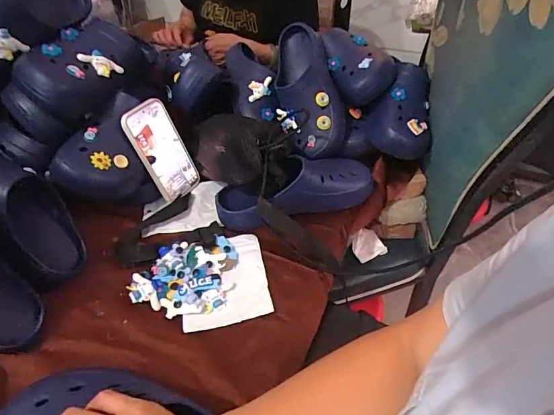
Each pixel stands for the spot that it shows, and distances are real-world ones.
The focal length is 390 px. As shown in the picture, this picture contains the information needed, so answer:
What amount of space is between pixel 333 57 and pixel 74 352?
24.66 inches

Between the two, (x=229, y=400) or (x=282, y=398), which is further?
(x=229, y=400)

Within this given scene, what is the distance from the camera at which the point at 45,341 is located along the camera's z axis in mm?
492

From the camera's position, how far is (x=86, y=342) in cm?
49.9

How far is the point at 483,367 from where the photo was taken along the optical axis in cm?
24.0

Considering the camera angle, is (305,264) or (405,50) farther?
(405,50)

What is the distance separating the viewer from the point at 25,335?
1.594 feet

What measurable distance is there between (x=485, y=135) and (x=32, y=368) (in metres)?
0.679

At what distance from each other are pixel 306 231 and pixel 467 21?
425 mm

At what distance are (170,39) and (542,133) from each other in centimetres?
87.3

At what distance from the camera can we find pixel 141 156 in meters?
0.616

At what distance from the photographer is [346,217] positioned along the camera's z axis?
26.65 inches

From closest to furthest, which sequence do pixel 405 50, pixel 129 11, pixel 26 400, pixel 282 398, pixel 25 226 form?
pixel 282 398, pixel 26 400, pixel 25 226, pixel 405 50, pixel 129 11

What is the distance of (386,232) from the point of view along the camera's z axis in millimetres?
810

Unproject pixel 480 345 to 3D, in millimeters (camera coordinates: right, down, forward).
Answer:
(131, 89, 249)

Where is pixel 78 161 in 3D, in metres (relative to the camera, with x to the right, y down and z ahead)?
(-0.280, -0.066, 0.550)

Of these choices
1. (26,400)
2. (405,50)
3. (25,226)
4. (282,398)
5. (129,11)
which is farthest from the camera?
(129,11)

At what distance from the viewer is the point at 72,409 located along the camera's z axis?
339 mm

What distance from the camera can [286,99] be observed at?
69.0cm

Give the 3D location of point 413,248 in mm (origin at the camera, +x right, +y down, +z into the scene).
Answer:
(277, 82, 780)

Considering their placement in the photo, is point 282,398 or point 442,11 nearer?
point 282,398

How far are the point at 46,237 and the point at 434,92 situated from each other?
684 millimetres

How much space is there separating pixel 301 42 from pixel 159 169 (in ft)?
1.213
